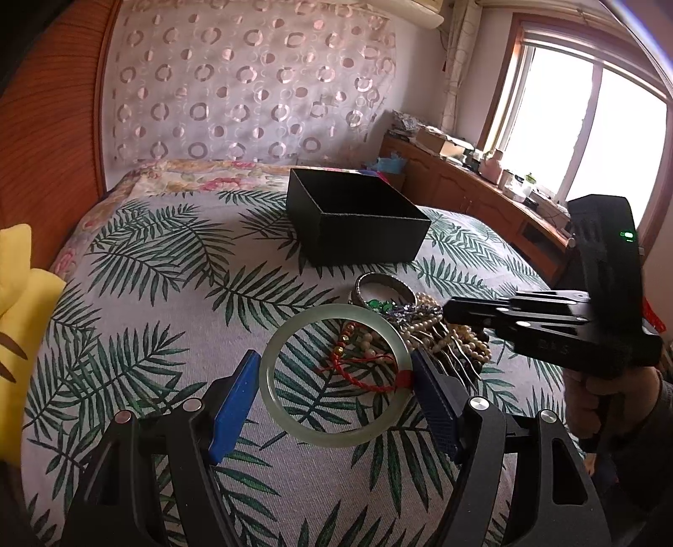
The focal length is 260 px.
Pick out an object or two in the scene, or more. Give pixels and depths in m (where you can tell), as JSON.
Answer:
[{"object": "palm-leaf cover", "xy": [168, 295], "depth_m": 0.182}, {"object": "cluttered wooden cabinet", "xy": [483, 185], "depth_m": 1.283}, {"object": "silver bangle", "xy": [382, 281]}, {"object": "yellow plush toy", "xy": [21, 286]}, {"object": "red cord bracelet", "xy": [357, 375]}, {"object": "pale green jade bangle", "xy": [294, 428]}]

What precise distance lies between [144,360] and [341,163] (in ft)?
7.550

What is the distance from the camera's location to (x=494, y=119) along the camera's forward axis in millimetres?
1420

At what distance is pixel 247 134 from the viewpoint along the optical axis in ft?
5.553

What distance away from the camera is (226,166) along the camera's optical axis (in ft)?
3.904

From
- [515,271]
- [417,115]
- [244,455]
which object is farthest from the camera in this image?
[417,115]

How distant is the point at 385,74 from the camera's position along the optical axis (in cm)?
162.0

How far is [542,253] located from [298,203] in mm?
1320

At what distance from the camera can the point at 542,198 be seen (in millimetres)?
1215

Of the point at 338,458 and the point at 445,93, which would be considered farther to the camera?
the point at 445,93

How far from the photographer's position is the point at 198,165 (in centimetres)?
111.9

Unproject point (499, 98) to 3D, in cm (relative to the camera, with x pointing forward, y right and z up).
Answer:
(130.1, 127.3, 146.3)

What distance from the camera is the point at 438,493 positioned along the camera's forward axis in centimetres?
11.2

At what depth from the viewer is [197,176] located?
41.22 inches

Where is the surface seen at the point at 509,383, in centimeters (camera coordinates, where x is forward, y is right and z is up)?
(18.7, 16.0, -8.9)

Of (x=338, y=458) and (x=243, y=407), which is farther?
(x=338, y=458)

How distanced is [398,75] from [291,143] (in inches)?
45.36

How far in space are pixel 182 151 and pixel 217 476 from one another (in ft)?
7.151
